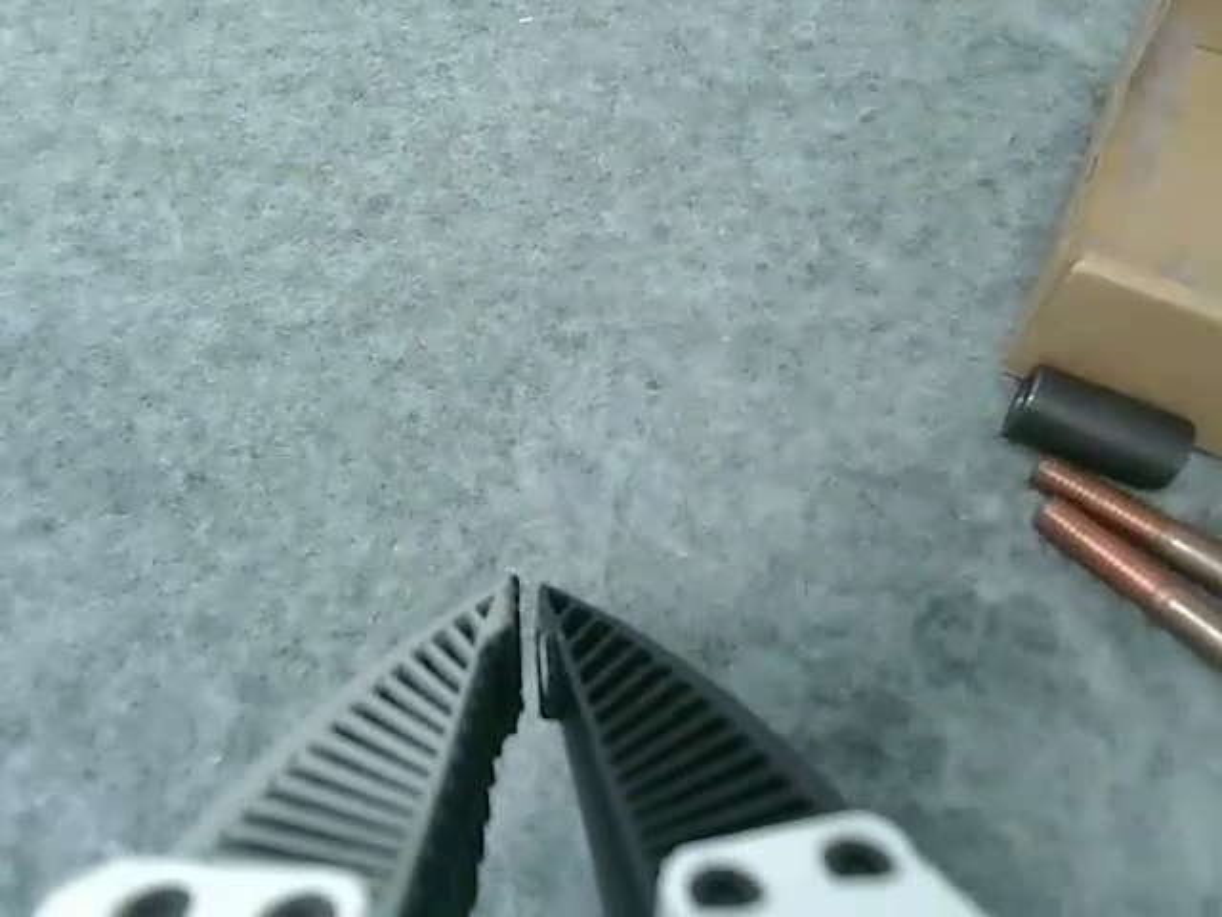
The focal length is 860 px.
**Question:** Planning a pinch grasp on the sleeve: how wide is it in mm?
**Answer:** 17 mm

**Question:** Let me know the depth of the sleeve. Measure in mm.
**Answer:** 183 mm

